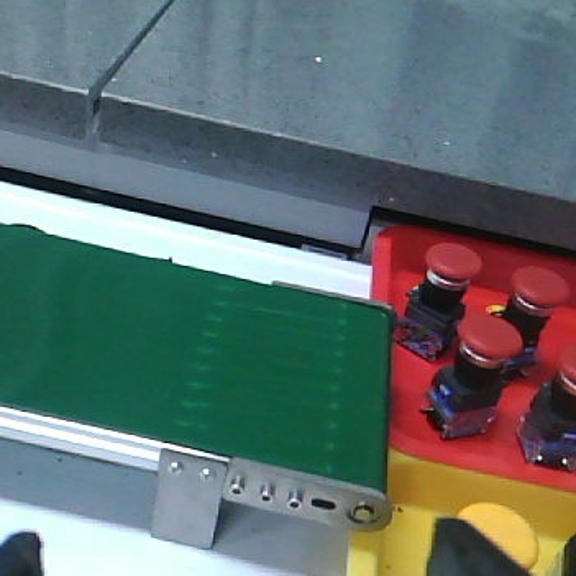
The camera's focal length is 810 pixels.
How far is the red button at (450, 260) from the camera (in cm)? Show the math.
Physical size ≈ 3.5 cm
Edges: (428, 249), (477, 273)
Size in pixels = sqrt((477 - 428)^2 + (273 - 249)^2) = 55 px
Depth = focal length * physical size / size in pixels = 810 * 3.5 / 55 = 51.5 cm
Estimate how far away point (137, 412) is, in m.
0.398
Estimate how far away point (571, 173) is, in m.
0.615
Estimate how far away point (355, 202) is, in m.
0.620
